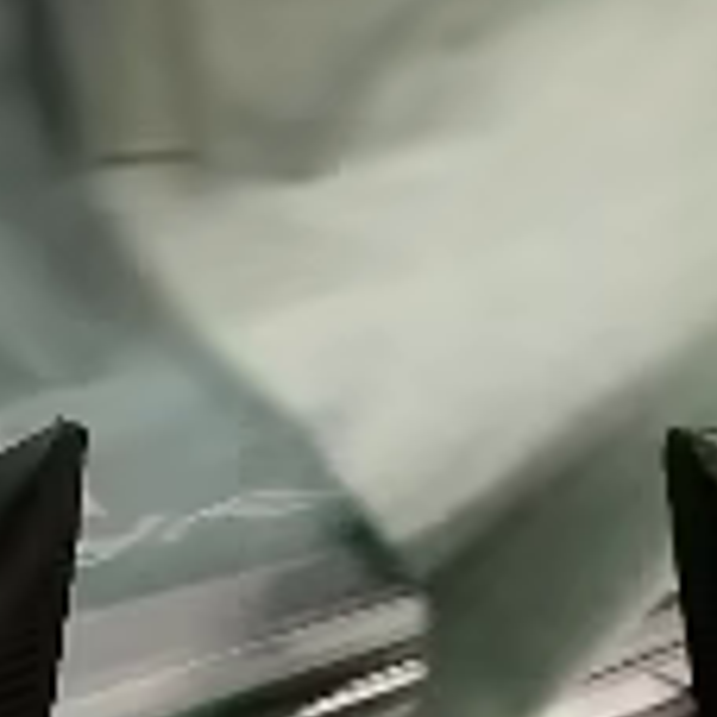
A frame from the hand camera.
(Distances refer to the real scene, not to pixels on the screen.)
(1) need distance pixel [254, 619] to pixel [298, 462]
A rough figure will do.
Solution: Roughly 0.05 metres in a straight line.
(2) Determine whether pixel [298, 462] is positioned farther from the camera than pixel [122, 386]. True or false?
Solution: true
(3) the depth at pixel [254, 619]? A rough figure will do.
Solution: The camera is 0.27 metres from pixel [254, 619].
